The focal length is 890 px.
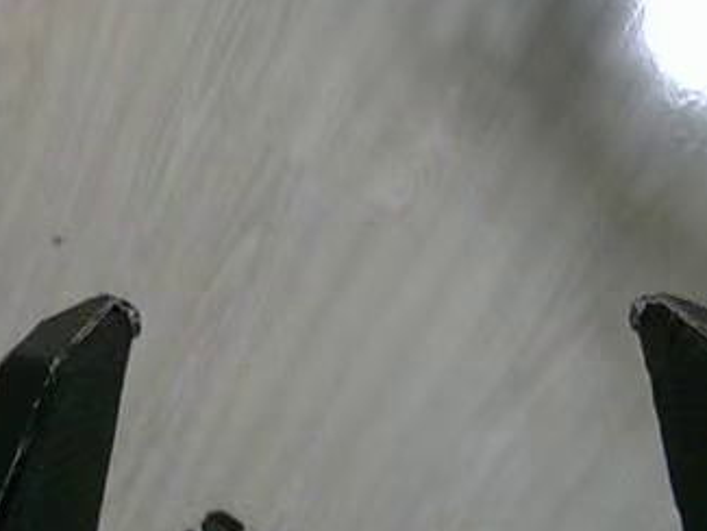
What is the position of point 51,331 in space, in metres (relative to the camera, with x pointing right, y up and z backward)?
(-0.032, -0.007, -0.094)

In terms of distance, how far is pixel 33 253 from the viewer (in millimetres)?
692

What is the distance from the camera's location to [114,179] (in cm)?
65.1

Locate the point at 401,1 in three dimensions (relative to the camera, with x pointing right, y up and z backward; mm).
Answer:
(30, 168, -553)

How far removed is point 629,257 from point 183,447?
36.4 cm

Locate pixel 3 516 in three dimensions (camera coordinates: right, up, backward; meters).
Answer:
(-0.028, -0.020, -0.072)

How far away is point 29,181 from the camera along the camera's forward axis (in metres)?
0.674

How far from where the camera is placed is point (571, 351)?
0.585m

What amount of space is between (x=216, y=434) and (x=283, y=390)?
0.230ft

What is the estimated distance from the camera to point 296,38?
0.578 m

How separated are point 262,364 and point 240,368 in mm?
19

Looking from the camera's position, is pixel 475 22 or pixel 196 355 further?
pixel 196 355

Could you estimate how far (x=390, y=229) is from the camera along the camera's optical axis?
1.966ft

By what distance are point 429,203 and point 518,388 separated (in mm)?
137

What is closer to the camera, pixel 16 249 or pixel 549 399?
pixel 549 399

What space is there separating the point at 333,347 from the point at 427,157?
15.3cm

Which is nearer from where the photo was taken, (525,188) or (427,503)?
(525,188)

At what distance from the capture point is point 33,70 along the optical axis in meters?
0.647

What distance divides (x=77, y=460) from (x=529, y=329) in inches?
20.48

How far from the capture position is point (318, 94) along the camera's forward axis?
0.586 m

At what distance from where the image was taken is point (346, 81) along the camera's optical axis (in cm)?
57.8
